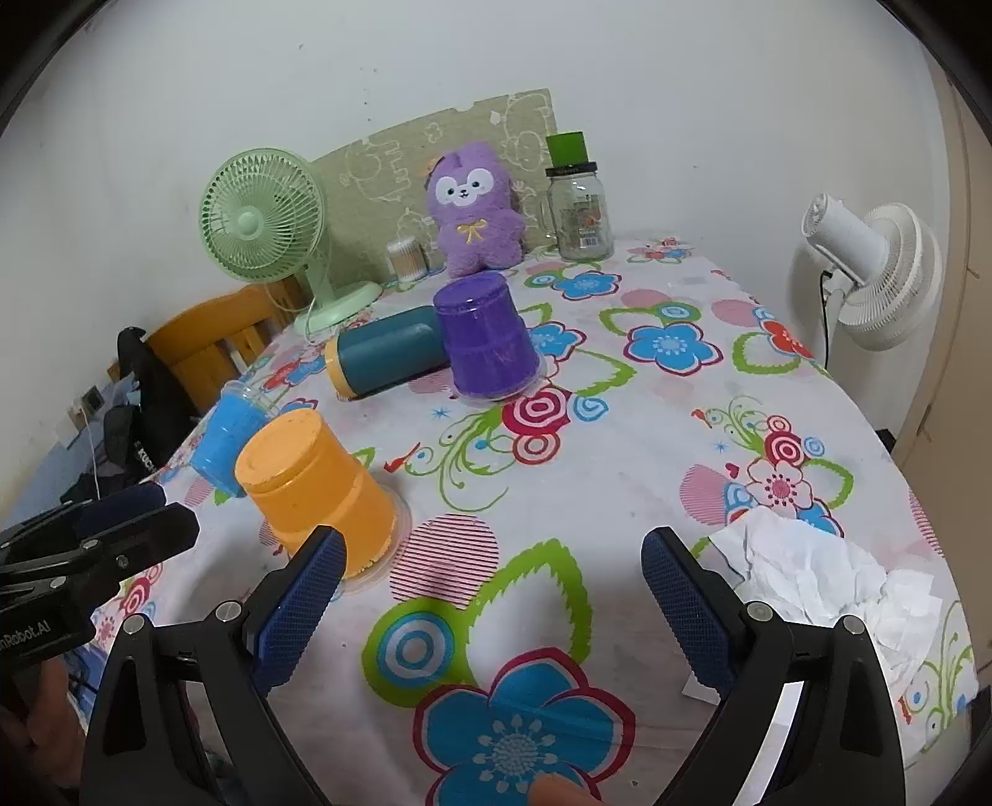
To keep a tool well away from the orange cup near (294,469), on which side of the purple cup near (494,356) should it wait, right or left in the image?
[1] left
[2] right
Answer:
[2] right
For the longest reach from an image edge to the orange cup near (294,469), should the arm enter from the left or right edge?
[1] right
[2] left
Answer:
[1] right
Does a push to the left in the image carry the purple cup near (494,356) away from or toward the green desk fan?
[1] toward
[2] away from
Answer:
[1] toward
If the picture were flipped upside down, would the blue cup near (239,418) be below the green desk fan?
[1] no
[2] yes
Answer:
[1] no
